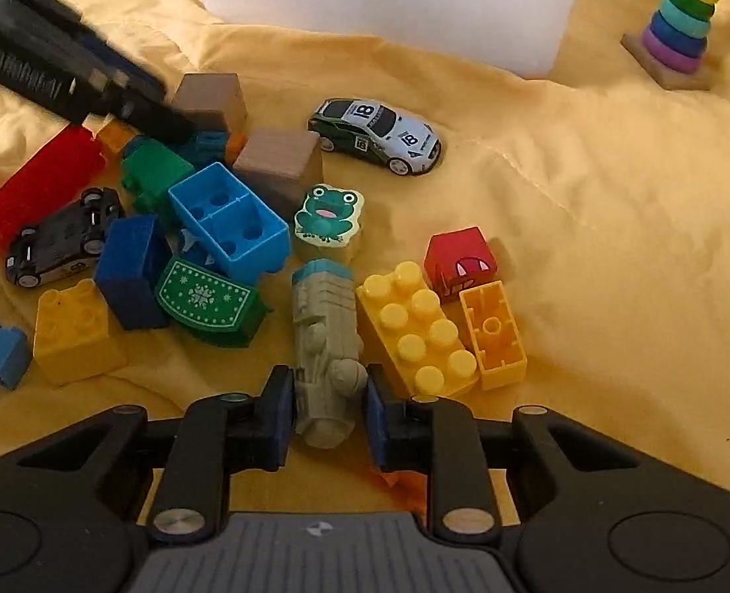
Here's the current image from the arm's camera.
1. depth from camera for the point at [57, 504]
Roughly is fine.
53 millimeters
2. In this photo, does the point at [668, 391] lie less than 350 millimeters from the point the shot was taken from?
yes
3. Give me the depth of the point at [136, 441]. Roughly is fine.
79 millimeters
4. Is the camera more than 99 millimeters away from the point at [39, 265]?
yes
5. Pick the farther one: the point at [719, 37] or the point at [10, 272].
the point at [719, 37]
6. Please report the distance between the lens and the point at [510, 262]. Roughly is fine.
192 millimeters
